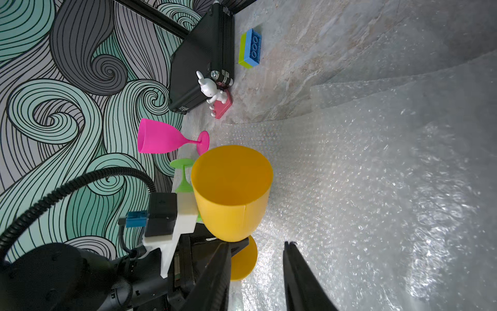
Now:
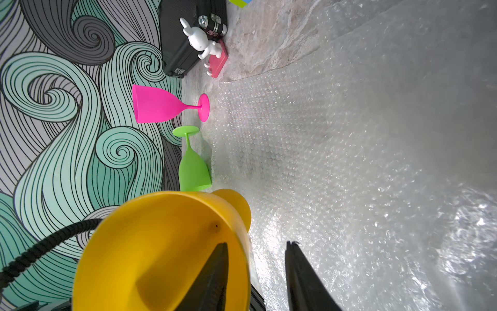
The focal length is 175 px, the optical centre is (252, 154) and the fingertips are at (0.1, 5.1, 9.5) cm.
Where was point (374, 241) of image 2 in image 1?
[358, 273]
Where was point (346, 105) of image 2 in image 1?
[332, 158]
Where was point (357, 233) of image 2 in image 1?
[344, 267]
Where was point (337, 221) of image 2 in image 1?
[326, 257]
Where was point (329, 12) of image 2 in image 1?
[320, 89]
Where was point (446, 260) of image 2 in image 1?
[411, 285]
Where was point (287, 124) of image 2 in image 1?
[283, 167]
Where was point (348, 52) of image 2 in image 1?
[334, 120]
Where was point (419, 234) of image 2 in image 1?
[389, 263]
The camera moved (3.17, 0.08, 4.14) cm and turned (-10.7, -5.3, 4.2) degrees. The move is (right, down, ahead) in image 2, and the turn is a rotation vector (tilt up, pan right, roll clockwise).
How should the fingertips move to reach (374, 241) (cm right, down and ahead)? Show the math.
In image 1: (358, 273)
Lens distortion: small, but non-square pixels can throw off triangulation
Depth by eye ≈ 19.4 cm
Right of the camera ≈ 13.6 cm
Down from the camera ≈ 9.1 cm
Offset = (right, down, depth) - fingertips = (13.6, 9.1, 19.4) - (0.1, 5.1, 9.5) = (13.5, 4.0, 9.9) cm
Between the fingers? no
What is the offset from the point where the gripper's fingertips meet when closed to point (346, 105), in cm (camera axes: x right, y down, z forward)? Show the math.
In image 1: (332, 158)
Lens distortion: small, but non-square pixels can throw off triangulation
Depth by eye ≈ 21.0 cm
Right of the camera ≈ 11.3 cm
Down from the camera ≈ -5.4 cm
Offset = (right, down, depth) - fingertips = (11.3, -5.4, 21.0) - (0.1, 5.1, 9.5) = (11.2, -10.5, 11.5) cm
Between the fingers? no
